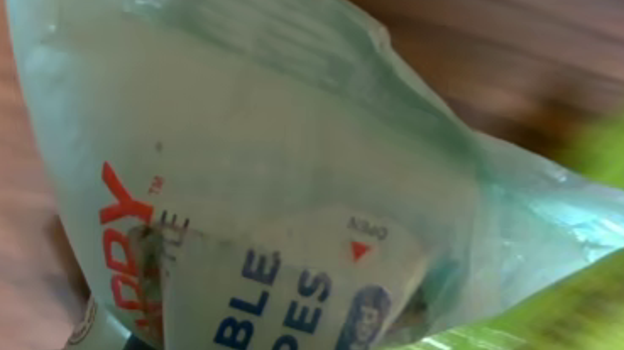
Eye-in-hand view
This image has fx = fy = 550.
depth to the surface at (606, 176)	103 mm
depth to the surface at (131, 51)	77 mm
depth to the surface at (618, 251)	109 mm
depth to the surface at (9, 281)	116 mm
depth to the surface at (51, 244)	111 mm
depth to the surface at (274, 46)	82 mm
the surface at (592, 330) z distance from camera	119 mm
